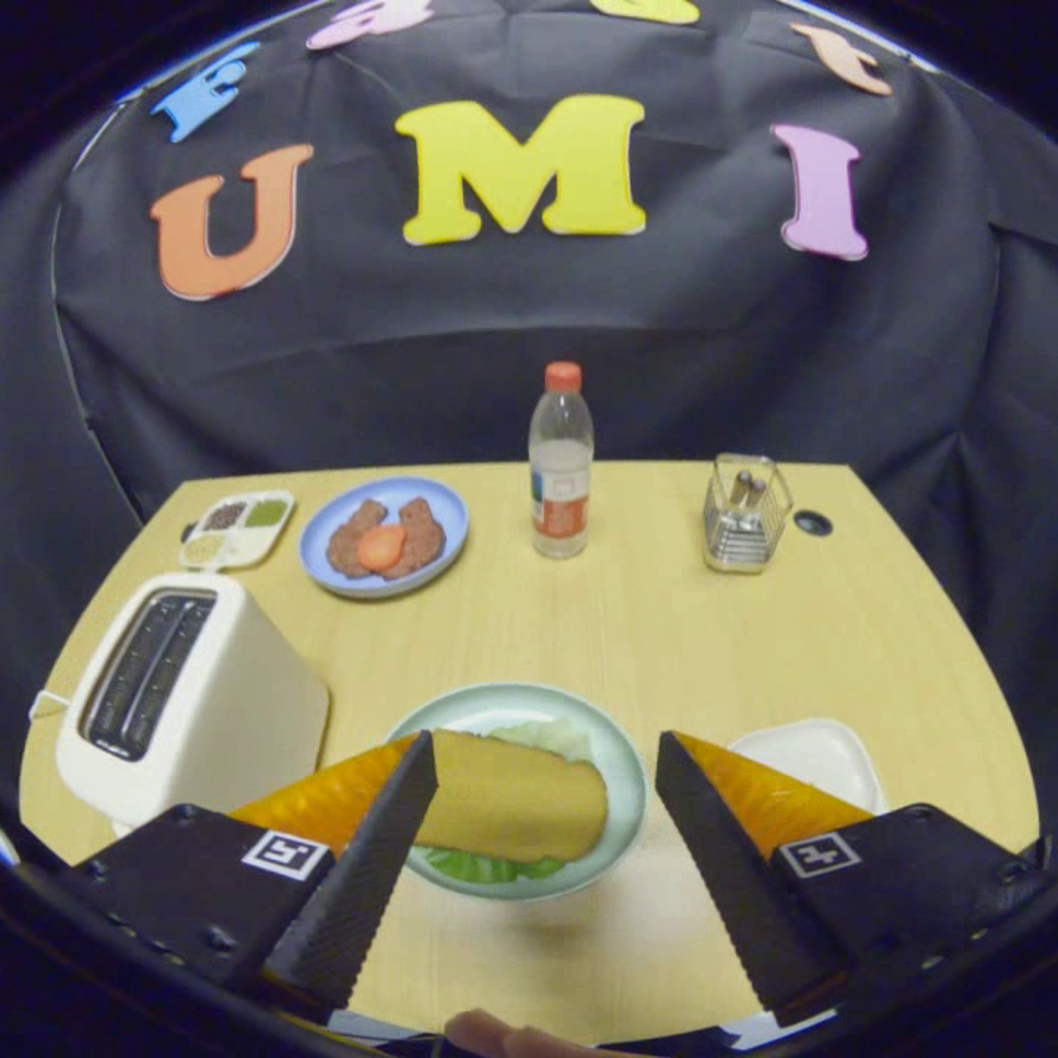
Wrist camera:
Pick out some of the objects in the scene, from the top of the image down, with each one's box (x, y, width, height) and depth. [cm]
plastic bottle: [529, 361, 65, 197], 41.8 cm
blue plate: [298, 476, 171, 124], 59.9 cm
white condiment tray: [178, 489, 119, 83], 50.7 cm
brown meat patty: [382, 498, 65, 82], 52.7 cm
brown meat patty: [326, 500, 62, 79], 50.7 cm
tomato slice: [357, 525, 50, 47], 49.9 cm
light green plate: [385, 683, 262, 218], 35.4 cm
green lettuce: [419, 719, 172, 166], 34.1 cm
bread slice: [417, 730, 190, 133], 25.4 cm

